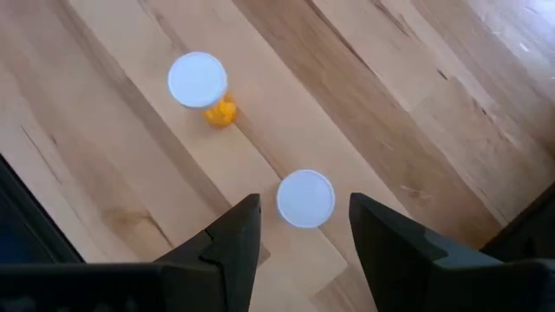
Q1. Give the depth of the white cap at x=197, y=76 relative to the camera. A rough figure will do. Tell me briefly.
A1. Close to 0.13 m.

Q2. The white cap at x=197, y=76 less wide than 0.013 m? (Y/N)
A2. N

